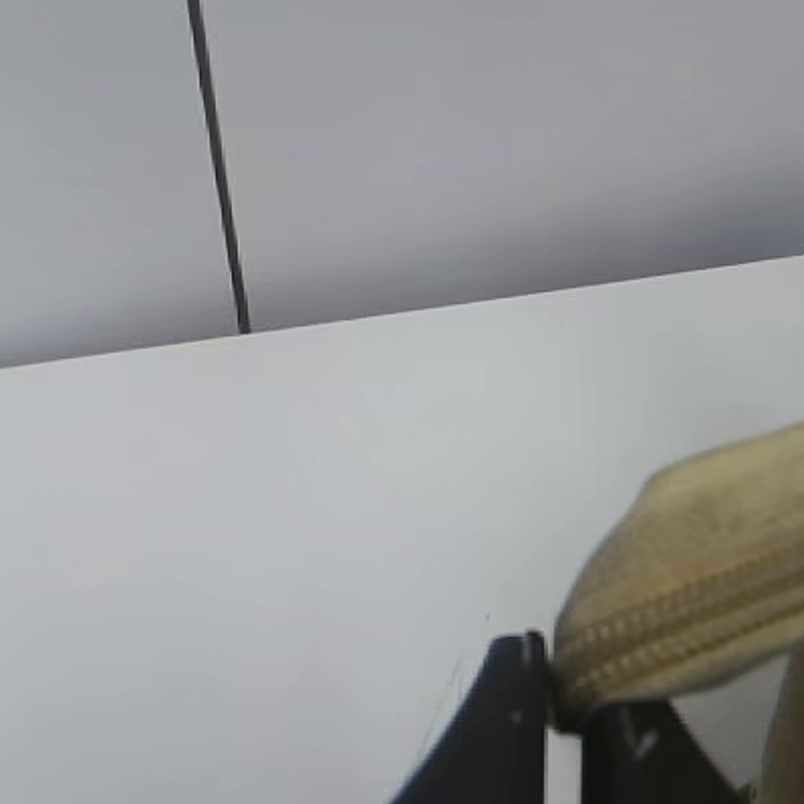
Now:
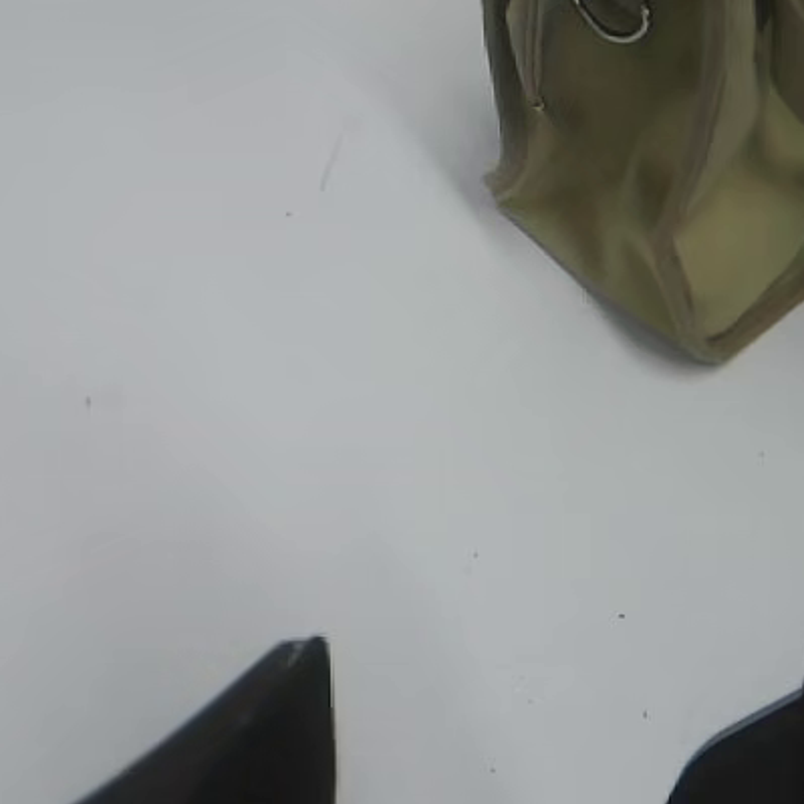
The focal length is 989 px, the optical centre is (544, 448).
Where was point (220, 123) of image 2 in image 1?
[277, 626]
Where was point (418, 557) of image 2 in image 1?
out of view
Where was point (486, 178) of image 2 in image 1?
hidden
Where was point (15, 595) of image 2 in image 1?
out of view
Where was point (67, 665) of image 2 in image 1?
out of view
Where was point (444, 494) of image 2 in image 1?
out of view
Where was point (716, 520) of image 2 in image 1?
out of view
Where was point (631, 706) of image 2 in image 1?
out of view
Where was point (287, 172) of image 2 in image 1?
[359, 730]
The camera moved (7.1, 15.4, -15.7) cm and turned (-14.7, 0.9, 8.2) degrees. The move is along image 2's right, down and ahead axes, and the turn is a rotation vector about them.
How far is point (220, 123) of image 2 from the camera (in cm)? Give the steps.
Match in image 1: (277, 626)
Lens distortion: small
Without the rotation = (277, 626) rotated by (14.7, -0.9, -8.2) degrees = (275, 408)
Disparity in y = 408 - 123 = 285 px
Pixels from centre = 408 - 448 = -40 px
Depth = (focal length * move down - pixels from centre * move ahead) / disparity = (989 * 15.4 - (-40) * (-15.7)) / 285 = (15230.6 - 628) / 285 = 14602.6 / 285 = 51.2 cm
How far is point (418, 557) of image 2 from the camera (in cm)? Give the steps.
Match in image 1: out of view, so can't triangulate
Depth ≈ 38.7 cm
